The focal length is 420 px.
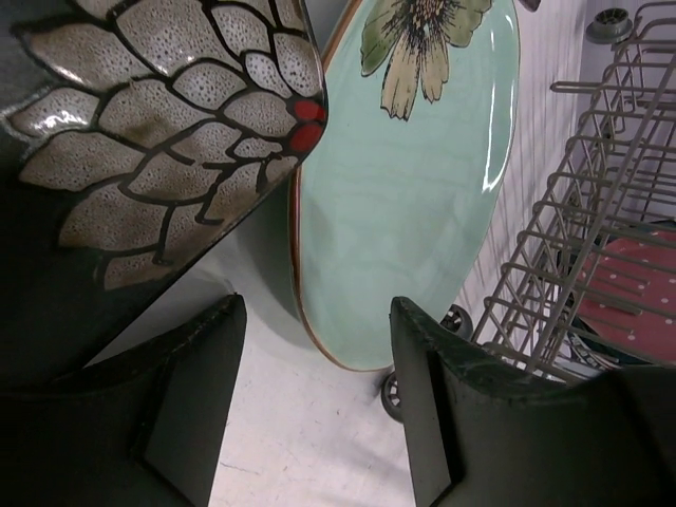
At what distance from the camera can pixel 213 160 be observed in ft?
0.342

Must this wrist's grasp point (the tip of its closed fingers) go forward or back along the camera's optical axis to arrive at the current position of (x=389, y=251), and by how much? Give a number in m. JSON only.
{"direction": "forward", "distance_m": 0.066}

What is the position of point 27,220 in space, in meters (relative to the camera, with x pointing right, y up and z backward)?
(-0.061, 0.008, -0.083)

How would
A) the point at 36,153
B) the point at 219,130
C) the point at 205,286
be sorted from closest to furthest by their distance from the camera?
the point at 36,153 → the point at 219,130 → the point at 205,286

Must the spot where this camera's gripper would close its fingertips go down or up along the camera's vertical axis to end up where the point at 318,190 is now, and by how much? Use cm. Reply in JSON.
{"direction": "up", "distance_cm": 4.2}

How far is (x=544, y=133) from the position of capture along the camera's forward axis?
405 millimetres

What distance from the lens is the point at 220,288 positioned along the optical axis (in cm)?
14.4

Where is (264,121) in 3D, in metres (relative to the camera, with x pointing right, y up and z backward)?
(-0.017, 0.036, -0.110)

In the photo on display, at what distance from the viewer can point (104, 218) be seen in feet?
0.300

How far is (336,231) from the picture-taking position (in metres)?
0.176

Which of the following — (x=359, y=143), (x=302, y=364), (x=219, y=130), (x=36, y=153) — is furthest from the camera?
(x=302, y=364)

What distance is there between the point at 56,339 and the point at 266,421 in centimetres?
12.1

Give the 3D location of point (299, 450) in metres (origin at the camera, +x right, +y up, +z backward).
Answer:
(-0.016, -0.102, -0.219)

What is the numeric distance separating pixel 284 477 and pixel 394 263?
0.414 feet

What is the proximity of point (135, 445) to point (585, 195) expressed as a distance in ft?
2.084

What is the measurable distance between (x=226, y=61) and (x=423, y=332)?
8.4 centimetres

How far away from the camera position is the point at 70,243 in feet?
0.289

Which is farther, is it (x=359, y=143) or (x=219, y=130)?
(x=359, y=143)

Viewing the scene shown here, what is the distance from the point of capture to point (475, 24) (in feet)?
0.677

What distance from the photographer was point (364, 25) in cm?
14.2

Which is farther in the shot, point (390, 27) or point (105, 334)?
point (390, 27)

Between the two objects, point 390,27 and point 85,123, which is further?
point 390,27

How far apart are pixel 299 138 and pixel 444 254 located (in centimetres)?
16.9

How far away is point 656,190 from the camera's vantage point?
18.49 inches

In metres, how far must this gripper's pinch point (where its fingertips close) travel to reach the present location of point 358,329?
0.056

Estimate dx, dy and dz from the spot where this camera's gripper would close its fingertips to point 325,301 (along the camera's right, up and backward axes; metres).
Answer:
(0.004, -0.001, -0.022)

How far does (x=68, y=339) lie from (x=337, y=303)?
0.113 m
